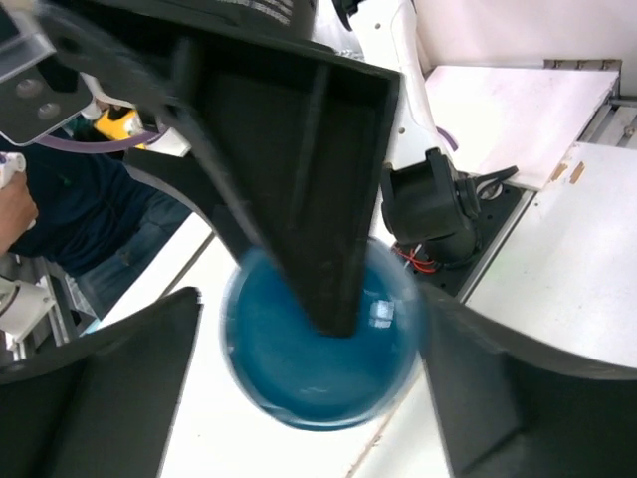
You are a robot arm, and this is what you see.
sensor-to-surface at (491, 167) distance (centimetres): 50.5
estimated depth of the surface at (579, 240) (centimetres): 40.3
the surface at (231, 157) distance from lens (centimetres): 11.5
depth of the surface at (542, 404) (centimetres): 6.7
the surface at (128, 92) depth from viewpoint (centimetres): 11.3
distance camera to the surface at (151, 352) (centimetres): 11.1
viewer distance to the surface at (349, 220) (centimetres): 12.1
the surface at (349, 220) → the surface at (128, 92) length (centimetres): 7.5
